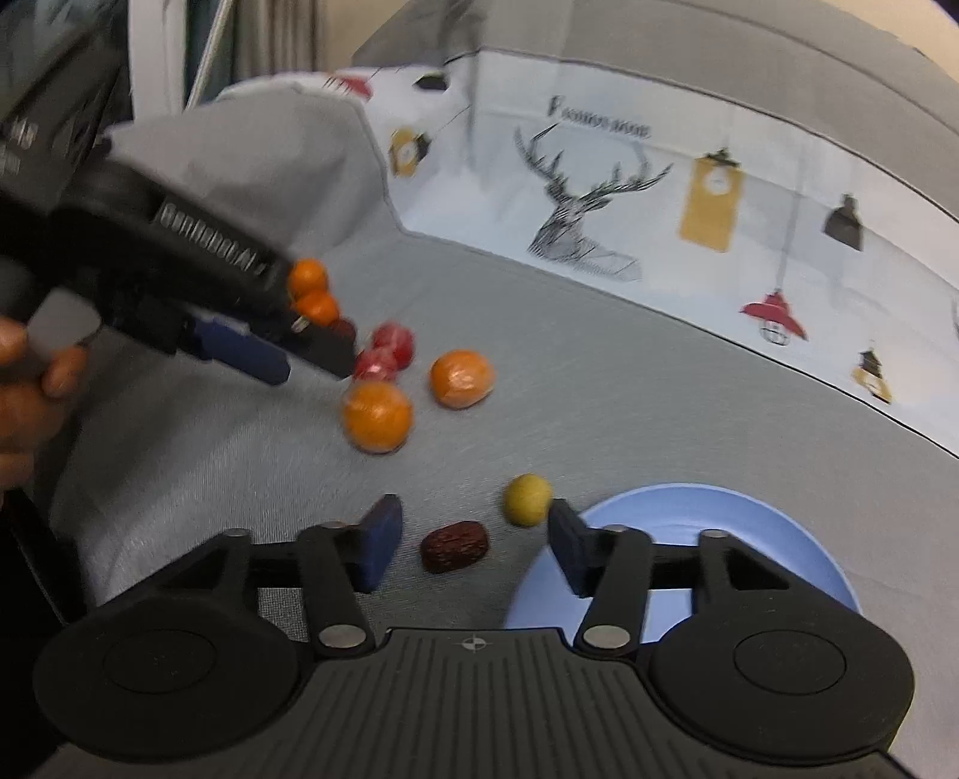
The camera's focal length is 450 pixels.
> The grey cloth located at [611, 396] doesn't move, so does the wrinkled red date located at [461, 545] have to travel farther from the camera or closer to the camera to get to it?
Farther
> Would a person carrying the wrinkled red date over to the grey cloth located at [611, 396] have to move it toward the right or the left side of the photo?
Right
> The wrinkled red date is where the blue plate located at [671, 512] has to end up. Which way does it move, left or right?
Left
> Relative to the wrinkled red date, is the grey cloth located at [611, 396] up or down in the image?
Up
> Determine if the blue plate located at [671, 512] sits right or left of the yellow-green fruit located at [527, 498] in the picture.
Right
